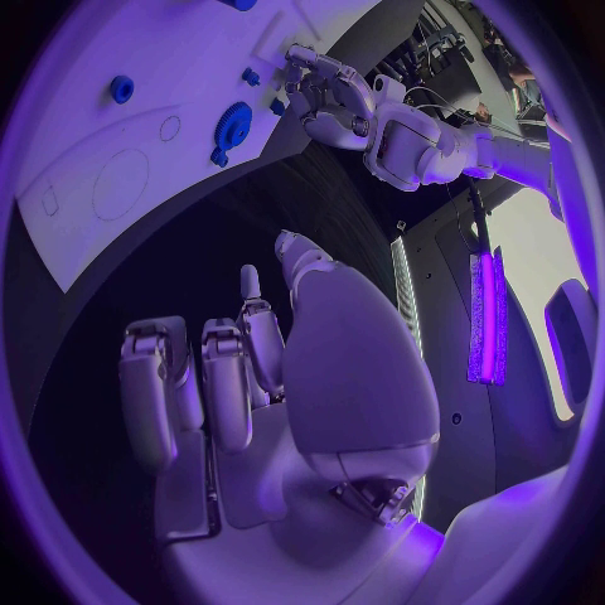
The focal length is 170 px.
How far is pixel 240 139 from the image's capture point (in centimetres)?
19.7

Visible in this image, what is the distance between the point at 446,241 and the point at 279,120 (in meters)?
2.18

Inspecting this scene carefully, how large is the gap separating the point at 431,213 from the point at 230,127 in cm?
277.1

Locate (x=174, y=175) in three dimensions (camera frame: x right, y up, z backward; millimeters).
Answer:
(-159, 131, -162)

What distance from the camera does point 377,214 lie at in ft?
7.68

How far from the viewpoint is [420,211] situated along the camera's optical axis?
1.97m

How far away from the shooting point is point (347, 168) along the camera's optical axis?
2139 mm

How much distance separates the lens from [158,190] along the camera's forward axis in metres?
0.15

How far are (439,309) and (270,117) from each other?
1851 mm

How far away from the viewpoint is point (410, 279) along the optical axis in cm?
185.4

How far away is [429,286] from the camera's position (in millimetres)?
1551

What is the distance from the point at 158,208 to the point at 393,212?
2.82 m

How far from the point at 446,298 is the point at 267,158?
1.81 m

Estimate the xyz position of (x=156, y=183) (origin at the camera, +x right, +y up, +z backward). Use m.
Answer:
(-0.167, 0.114, -0.142)

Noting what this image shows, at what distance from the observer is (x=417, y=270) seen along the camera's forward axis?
179.2 centimetres

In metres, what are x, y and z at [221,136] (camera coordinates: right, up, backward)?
(-0.101, 0.175, -0.171)

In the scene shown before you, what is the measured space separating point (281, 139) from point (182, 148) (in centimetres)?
35.9

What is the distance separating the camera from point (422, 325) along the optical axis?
1447 millimetres
